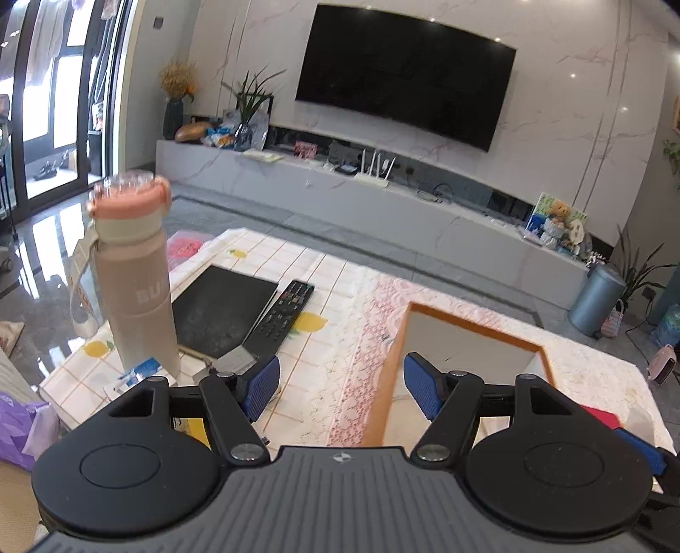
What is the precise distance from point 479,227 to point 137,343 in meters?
1.67

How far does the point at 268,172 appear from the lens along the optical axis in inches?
69.69

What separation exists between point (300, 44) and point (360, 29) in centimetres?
41.4

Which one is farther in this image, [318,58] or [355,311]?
[318,58]

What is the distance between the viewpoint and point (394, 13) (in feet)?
4.09

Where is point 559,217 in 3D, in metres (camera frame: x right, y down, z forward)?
(1.316, -0.399, 1.554)

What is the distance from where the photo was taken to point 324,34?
1.40m

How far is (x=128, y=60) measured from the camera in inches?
52.91

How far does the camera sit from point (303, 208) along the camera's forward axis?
182.5cm

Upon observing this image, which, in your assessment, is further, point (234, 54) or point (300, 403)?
point (234, 54)

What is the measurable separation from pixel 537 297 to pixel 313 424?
1801mm

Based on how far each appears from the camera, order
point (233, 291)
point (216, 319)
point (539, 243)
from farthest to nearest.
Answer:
point (539, 243)
point (233, 291)
point (216, 319)

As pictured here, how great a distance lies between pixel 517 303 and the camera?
1.55 m

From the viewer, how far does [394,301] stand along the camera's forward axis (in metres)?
0.59

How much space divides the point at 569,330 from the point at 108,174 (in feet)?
10.73

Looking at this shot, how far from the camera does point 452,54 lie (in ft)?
4.23

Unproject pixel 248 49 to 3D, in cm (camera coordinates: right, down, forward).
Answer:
(-62.0, -155.1, 161.2)

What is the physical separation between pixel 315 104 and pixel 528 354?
6.088 feet

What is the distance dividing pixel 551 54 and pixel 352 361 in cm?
200.5

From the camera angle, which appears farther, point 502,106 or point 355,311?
point 502,106

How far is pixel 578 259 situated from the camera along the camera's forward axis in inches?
61.34

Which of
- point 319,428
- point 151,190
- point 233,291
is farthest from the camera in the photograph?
point 233,291

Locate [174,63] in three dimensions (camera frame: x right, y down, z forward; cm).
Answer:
(-122.2, -160.3, 165.2)
